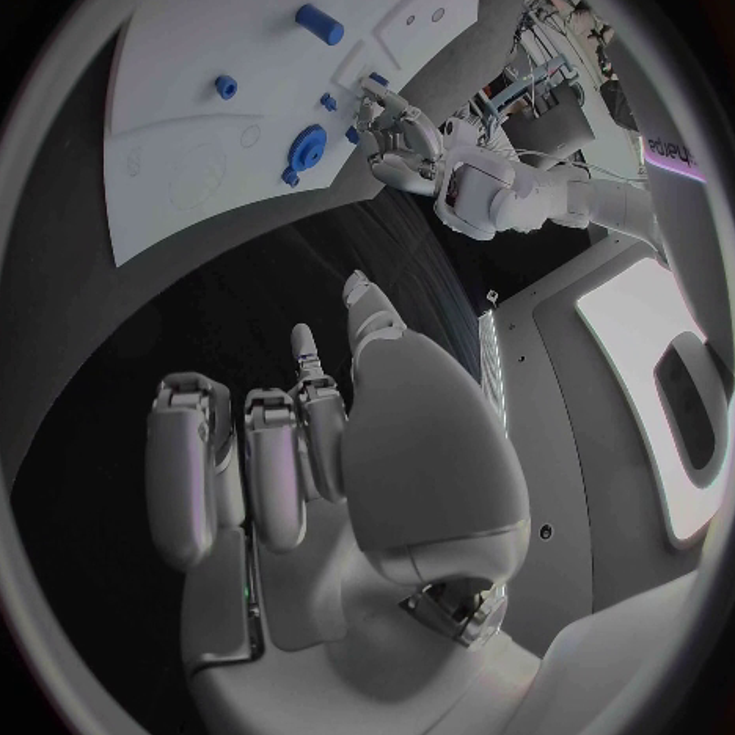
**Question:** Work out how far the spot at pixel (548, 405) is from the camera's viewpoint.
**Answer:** 50.6 inches, roughly.

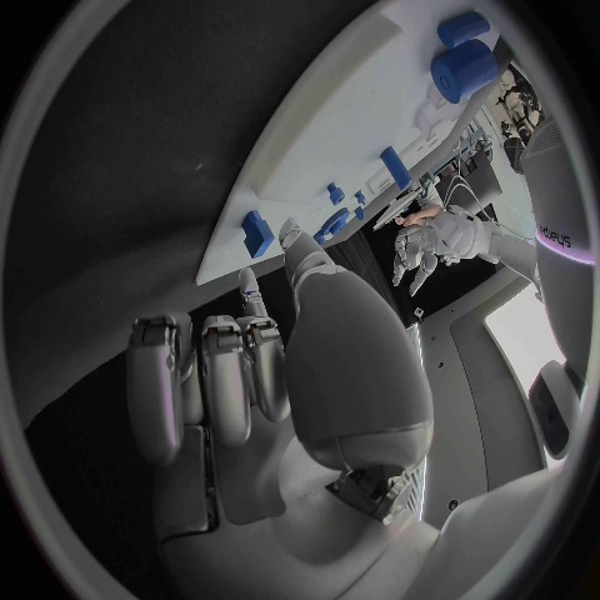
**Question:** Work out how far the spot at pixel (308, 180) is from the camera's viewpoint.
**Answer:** 4.6 inches, roughly.

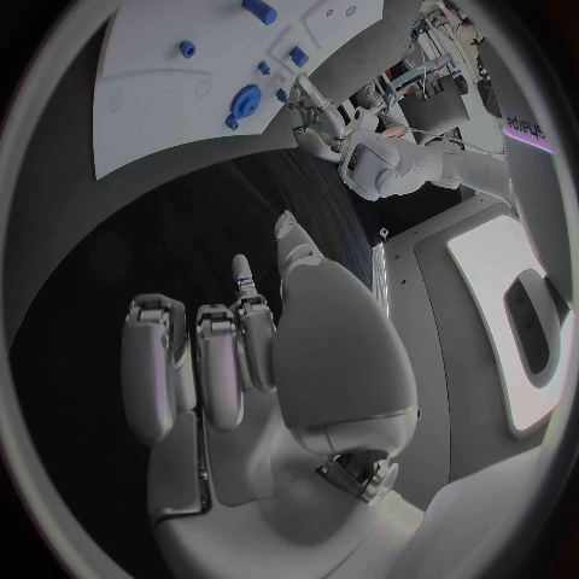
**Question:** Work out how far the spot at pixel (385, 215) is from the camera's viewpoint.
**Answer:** 92.3 inches, roughly.

